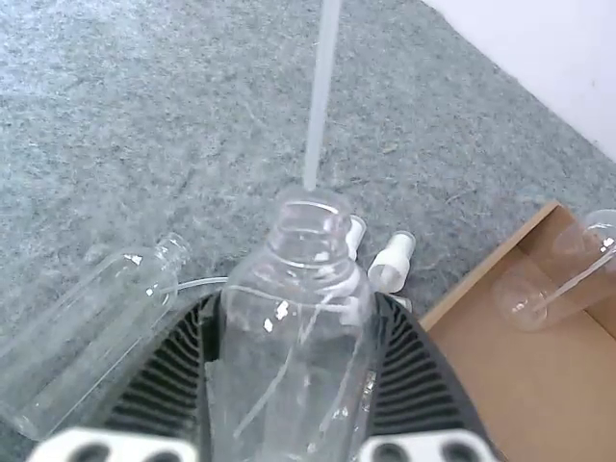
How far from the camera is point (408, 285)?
30.0 centimetres

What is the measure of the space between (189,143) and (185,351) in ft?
0.804

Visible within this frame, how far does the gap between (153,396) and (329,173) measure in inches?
10.31

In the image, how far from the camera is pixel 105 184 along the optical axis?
0.290 metres

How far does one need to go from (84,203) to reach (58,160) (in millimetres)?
40

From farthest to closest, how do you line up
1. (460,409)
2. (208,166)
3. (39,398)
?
(208,166)
(39,398)
(460,409)

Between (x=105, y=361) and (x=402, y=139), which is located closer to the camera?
(x=105, y=361)

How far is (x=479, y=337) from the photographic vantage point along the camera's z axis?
0.299 metres

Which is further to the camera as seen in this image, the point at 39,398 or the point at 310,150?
the point at 310,150

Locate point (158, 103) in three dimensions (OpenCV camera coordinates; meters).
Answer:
(-0.122, -0.099, 0.336)

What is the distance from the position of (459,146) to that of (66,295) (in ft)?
1.055

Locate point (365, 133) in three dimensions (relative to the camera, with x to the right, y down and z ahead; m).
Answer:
(0.041, -0.083, 0.365)

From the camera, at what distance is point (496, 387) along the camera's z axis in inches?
11.06

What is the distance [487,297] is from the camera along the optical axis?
0.315 metres

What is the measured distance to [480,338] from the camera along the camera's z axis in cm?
29.8

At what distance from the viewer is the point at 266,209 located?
0.987 feet

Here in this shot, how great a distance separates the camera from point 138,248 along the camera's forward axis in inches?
10.69

